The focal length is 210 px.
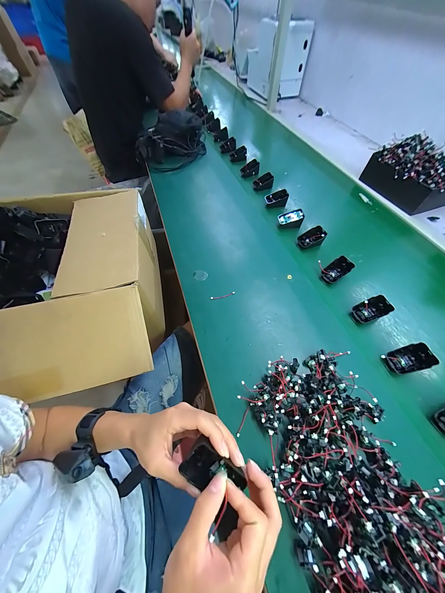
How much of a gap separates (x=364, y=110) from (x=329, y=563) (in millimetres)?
1733

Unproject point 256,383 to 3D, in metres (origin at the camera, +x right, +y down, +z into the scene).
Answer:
(0.063, 0.160, 0.379)

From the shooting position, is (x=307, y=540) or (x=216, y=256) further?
(x=216, y=256)

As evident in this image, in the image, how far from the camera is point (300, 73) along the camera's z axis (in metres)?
1.071

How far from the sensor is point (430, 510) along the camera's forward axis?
0.245 m

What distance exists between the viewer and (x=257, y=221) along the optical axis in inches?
24.33

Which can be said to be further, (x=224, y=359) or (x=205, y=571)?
(x=224, y=359)

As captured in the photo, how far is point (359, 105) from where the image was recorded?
3.658 ft

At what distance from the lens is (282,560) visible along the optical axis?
265 mm

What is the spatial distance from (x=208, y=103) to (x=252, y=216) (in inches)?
40.21

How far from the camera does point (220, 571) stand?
172 mm

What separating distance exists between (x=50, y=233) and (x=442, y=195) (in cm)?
111.3

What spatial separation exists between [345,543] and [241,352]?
27.1cm

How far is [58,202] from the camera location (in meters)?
0.605

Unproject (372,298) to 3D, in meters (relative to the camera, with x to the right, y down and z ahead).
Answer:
(0.320, 0.005, 0.439)

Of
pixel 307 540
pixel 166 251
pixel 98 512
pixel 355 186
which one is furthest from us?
pixel 166 251

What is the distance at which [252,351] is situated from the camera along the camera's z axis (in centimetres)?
41.5

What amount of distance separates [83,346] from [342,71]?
160.2 centimetres

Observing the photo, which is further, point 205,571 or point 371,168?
point 371,168

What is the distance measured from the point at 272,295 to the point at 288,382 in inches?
7.68

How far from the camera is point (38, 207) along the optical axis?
0.606m

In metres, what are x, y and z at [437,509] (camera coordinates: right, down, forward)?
(0.263, 0.261, 0.251)

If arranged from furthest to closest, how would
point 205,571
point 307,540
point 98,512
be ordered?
point 98,512
point 307,540
point 205,571
